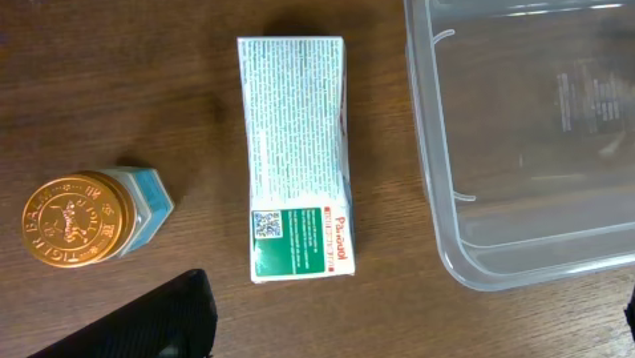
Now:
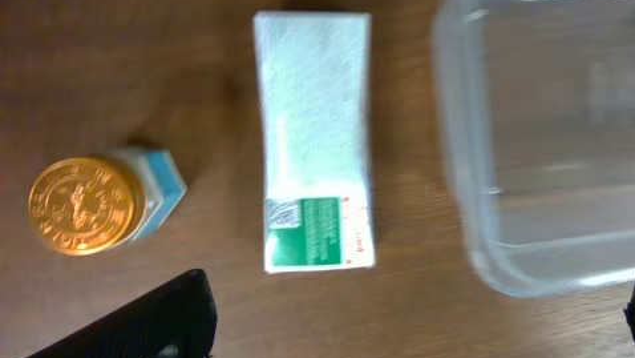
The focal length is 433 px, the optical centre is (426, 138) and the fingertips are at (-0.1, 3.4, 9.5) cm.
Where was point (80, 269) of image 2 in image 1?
[71, 283]
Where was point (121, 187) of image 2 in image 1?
[110, 203]
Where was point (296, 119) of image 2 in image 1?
[278, 134]
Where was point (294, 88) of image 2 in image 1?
[274, 106]
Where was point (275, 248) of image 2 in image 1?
[260, 258]
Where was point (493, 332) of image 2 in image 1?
[476, 336]
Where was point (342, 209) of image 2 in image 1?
[323, 219]
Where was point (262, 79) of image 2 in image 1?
[245, 98]
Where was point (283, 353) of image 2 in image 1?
out of view
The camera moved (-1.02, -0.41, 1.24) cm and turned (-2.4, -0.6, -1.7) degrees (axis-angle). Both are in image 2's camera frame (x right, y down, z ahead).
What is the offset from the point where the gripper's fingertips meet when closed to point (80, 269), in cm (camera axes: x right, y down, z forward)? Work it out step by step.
Match in image 1: (71, 283)
Lens distortion: small, but the shift is too small to rely on once the turn is undone
Depth ≈ 21.4 cm
Right of the camera ≈ -17.4 cm
Down from the camera ≈ 6.6 cm
From the fingertips = (right, down, depth) − fingertips = (-17.4, 6.6, 21.4) − (-0.1, 3.4, 9.5) = (-17.3, 3.2, 11.9) cm
Would the fingertips close on that exact spot? no
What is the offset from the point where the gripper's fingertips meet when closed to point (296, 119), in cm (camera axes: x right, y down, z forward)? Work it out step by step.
Match in image 1: (278, 134)
Lens distortion: small
Without the rotation = (278, 134) rotated by (2.4, 0.6, 1.7) degrees = (283, 112)
Disparity in x = 283 − 296 = -13 px
Pixels from centre = 283 − 426 = -143 px
Depth = (focal length × move right − pixels from centre × move ahead) / disparity = (433 × (-1.02) − (-143) × 1.24) / (-13) = (-441.66 − (-177.32)) / (-13) = -264.34 / (-13) = 20.3 cm
Right of the camera = (x − centre x) × depth / focal length = (296 − 426) × 20.3 / 433 = -6.1 cm
Down from the camera = (y − centre y) × depth / focal length = (119 − 138) × 20.3 / 433 = -0.9 cm
From the fingertips = (right, down, depth) − fingertips = (-6.1, -0.9, 20.3) − (-0.1, 3.4, 9.5) = (-6.0, -4.3, 10.8) cm
Would the fingertips close on that exact spot? no
